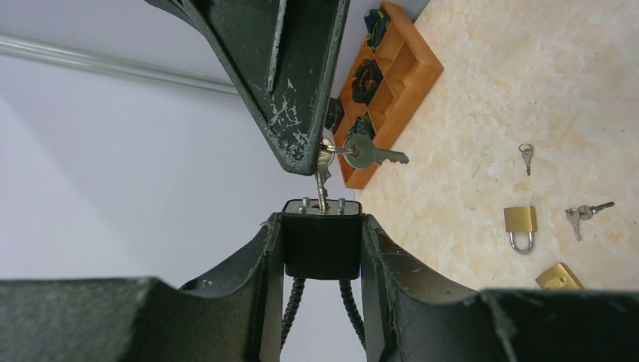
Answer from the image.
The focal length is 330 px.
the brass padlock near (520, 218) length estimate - 5.8 centimetres
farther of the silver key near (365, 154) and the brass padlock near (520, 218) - the brass padlock
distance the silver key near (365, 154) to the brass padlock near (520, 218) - 33.8 centimetres
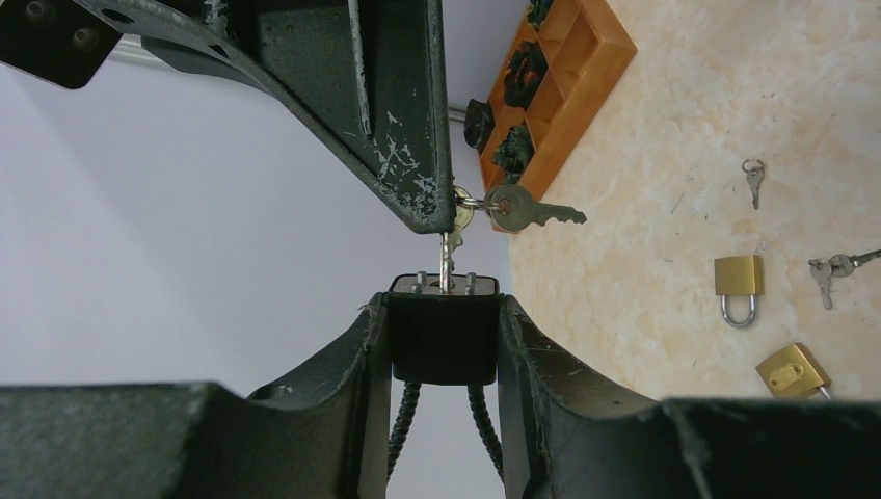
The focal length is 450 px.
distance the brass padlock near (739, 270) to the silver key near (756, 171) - 8.3 centimetres
